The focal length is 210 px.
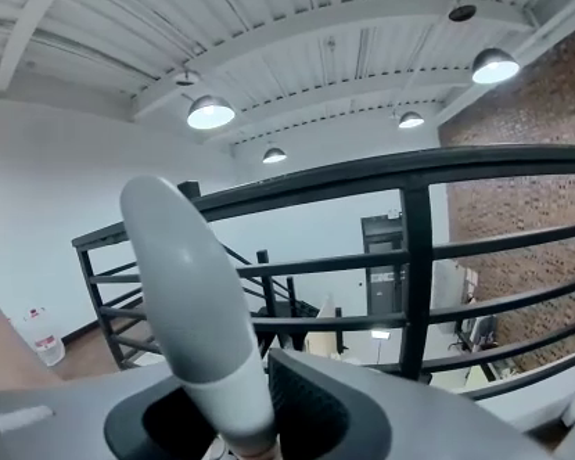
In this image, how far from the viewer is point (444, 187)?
520.5cm

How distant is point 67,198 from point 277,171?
16.458 ft

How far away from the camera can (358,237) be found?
5.74 m

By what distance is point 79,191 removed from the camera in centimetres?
169.5

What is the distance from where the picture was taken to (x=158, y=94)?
231.2 centimetres

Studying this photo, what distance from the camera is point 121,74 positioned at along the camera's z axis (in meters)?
1.85

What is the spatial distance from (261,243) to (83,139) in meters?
4.96

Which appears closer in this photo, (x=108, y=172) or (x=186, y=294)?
(x=186, y=294)

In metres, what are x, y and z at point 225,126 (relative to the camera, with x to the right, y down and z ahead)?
(-1.310, -2.303, 4.264)

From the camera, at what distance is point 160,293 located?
55mm

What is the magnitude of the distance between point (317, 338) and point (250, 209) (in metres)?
3.85

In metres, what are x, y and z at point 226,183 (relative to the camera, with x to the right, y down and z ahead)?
(-1.565, -1.234, 5.265)

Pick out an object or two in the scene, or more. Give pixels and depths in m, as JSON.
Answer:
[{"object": "rounded grey-and-white handle", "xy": [187, 299], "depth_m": 0.056}]

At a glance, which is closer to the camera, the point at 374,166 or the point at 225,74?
the point at 374,166

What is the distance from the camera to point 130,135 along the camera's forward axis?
8.088ft

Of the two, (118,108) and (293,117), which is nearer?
(118,108)

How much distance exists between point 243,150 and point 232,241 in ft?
9.08

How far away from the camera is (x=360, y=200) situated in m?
5.62
